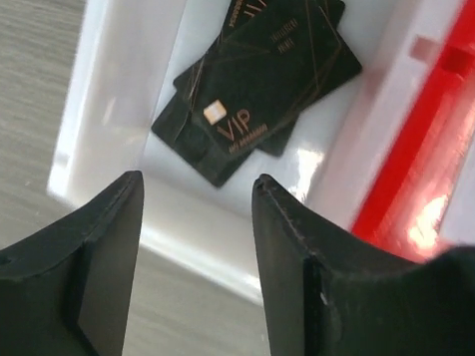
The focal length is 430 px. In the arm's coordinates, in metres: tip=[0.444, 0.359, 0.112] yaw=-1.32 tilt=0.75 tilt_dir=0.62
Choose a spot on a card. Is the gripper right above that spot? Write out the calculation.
Card: at (283, 61)
Where the gripper would land: (248, 135)
Gap right in the image ≈ 0.017 m
Gap up in the image ≈ 0.040 m
Image right, in the arm's axes = (cos(yaw), sin(yaw)) = (cos(-1.32), sin(-1.32)) = (0.248, -0.969)
Image up, in the arm's axes = (-sin(yaw), cos(yaw)) = (0.969, 0.248)
Move = gap right × image right + gap up × image up = 0.017 × (0.248, -0.969) + 0.040 × (0.969, 0.248) = (0.043, -0.007) m
New position = tip + move = (0.444, 0.359) + (0.043, -0.007) = (0.487, 0.352) m
Distance to move = √(0.043² + (-0.007)²) = 0.044 m
Lined up (within 0.02 m)? 0.044 ≥ 0.02, so no
